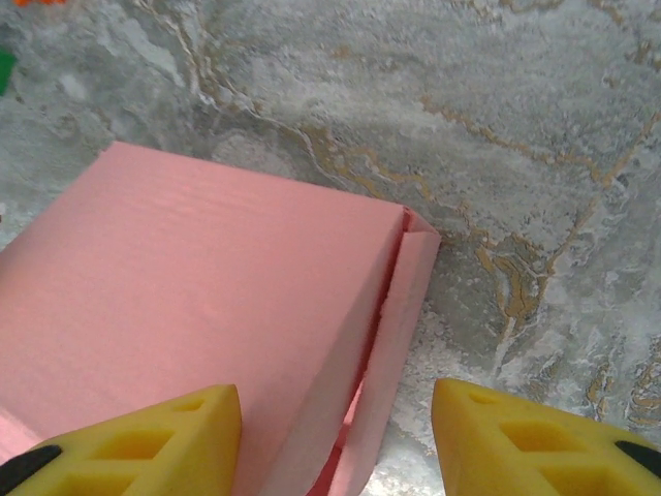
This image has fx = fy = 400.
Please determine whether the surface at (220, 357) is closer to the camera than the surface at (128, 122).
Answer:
Yes
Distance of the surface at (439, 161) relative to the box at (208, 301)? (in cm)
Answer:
The distance is about 10.2 cm.
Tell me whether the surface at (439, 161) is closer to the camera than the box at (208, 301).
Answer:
No
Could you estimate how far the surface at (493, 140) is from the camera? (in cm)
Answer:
The surface at (493, 140) sits about 15.1 cm away.
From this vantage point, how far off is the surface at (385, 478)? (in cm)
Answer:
Approximately 16.5 cm.
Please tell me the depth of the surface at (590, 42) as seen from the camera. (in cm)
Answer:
I'd estimate 13.7 cm.
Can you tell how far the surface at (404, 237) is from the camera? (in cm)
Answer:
That's 12.3 cm.
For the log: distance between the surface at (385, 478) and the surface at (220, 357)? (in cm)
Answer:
About 9.9 cm.
